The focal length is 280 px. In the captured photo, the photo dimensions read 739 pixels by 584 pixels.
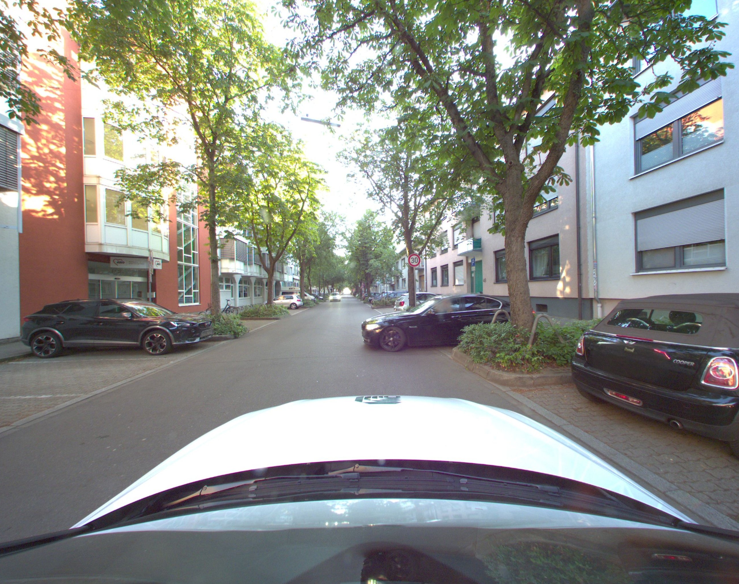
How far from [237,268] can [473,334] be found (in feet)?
76.8

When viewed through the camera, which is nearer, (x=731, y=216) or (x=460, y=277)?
(x=731, y=216)

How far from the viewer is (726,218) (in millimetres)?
6408

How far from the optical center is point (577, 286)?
10744 mm

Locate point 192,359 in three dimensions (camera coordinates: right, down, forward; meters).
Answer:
(-4.44, 1.67, 7.08)

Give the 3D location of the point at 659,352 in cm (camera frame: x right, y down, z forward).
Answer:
(284, 58, 267)

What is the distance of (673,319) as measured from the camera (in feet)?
9.14

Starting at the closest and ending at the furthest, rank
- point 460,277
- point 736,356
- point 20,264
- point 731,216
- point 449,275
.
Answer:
point 736,356 → point 731,216 → point 20,264 → point 460,277 → point 449,275

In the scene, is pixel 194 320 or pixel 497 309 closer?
pixel 497 309

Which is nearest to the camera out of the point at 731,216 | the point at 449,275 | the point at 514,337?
the point at 514,337

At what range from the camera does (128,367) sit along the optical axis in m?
6.40

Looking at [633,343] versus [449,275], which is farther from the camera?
[449,275]

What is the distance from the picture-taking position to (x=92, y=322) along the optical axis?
760 centimetres

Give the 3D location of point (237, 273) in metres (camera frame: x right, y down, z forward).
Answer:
(-12.11, -1.65, 25.82)

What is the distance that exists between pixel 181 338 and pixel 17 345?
583 centimetres

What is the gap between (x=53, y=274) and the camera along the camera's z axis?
35.1 ft

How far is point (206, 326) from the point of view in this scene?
8629 millimetres

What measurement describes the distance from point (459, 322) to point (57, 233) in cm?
1504

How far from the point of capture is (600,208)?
381 inches

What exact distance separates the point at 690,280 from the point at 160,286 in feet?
75.1

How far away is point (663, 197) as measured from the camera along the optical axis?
7.74 meters

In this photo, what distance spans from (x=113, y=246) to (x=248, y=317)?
7.03 meters

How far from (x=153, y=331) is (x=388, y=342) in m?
6.42
